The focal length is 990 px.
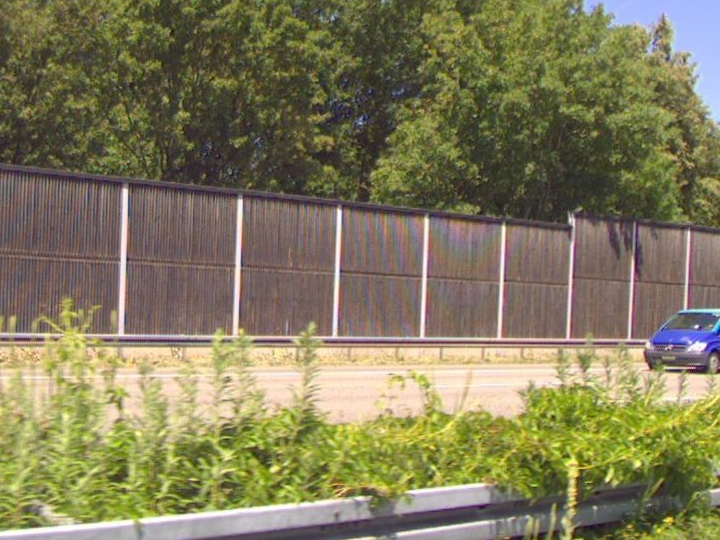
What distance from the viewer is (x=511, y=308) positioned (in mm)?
38650

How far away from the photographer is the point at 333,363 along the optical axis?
2594 cm

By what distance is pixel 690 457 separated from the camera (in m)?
6.33

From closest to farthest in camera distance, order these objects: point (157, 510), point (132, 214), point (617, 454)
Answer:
1. point (157, 510)
2. point (617, 454)
3. point (132, 214)

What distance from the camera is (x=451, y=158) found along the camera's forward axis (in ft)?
124

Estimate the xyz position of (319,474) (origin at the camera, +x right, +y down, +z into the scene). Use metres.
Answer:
(-0.19, 0.92, 4.68)

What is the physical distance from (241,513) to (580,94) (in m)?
41.5

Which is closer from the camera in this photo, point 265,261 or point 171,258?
point 171,258

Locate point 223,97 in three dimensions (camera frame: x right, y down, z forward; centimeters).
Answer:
(-415, -506, 3008)

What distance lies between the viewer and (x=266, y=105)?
33424 millimetres

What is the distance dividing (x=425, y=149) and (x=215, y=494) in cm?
3459

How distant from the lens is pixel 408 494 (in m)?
4.89

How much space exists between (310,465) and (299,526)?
0.99 ft

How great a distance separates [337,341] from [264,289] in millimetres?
3506

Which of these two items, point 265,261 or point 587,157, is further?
point 587,157

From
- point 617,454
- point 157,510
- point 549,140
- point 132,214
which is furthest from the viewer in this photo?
point 549,140

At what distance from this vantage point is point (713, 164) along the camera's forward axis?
7326 cm

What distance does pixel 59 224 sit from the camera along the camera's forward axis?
25.5 m

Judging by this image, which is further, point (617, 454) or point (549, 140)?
point (549, 140)

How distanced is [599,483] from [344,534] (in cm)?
184

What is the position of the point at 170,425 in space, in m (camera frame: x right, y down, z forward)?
(-0.82, 0.65, 4.24)

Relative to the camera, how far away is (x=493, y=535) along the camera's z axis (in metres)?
5.56

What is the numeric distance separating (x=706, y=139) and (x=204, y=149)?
50328 mm
